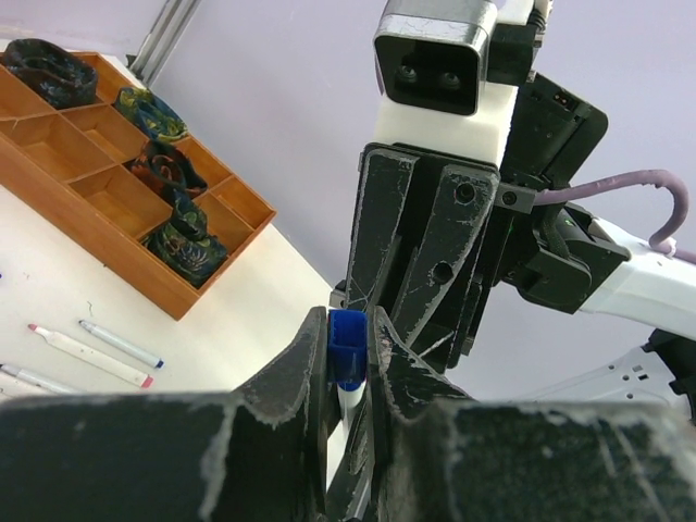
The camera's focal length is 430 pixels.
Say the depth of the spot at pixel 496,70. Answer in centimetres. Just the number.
15.8
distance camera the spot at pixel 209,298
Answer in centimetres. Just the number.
52.5
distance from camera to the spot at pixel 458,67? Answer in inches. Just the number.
6.1
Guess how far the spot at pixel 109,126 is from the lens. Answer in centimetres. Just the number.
55.6
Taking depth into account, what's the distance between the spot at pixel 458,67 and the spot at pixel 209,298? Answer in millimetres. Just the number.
447
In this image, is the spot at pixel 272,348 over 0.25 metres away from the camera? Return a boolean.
true
